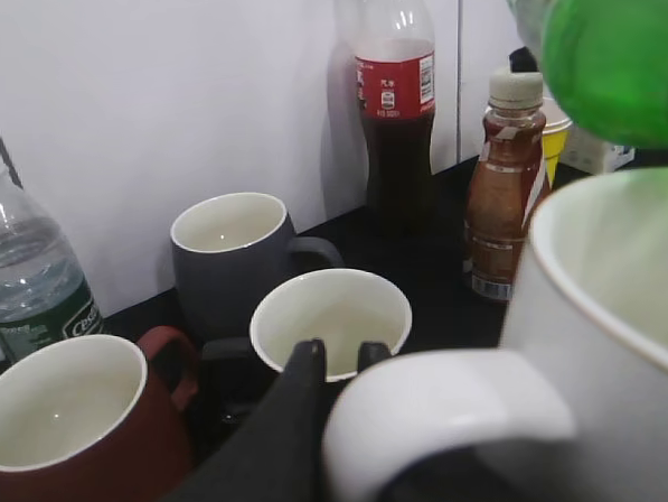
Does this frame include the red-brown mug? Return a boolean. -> True
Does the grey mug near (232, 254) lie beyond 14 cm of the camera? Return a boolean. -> True
